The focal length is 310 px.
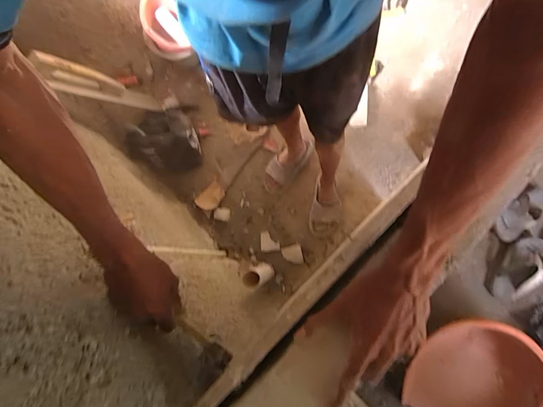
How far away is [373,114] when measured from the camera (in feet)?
4.42

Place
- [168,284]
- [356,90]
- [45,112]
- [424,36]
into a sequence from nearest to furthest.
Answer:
[45,112] < [168,284] < [356,90] < [424,36]

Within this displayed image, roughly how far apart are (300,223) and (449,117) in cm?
104.7

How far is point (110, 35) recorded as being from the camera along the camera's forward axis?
54.21 inches

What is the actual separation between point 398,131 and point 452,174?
1.18 metres

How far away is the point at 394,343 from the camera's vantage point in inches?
12.58

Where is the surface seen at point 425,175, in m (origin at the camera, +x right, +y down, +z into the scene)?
(0.138, -0.025, 0.269)

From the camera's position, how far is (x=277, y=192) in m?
1.32

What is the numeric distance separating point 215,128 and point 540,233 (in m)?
1.43

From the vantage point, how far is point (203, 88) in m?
1.45

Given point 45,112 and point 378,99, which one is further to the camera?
point 378,99

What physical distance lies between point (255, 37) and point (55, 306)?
425 mm

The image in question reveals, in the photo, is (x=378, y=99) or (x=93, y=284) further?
(x=378, y=99)

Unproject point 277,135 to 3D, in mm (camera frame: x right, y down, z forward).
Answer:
(30, -296, 1343)

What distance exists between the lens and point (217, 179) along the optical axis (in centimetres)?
134.8

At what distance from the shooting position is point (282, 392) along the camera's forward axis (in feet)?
1.16

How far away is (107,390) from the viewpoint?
321 millimetres

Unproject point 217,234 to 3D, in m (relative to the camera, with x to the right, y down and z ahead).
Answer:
(-0.223, 0.127, 1.288)

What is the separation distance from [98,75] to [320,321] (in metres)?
1.24

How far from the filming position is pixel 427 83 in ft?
4.43

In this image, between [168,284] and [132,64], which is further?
[132,64]

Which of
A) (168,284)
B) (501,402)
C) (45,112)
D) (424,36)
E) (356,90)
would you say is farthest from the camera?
(424,36)

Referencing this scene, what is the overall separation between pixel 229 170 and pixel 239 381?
1058 mm
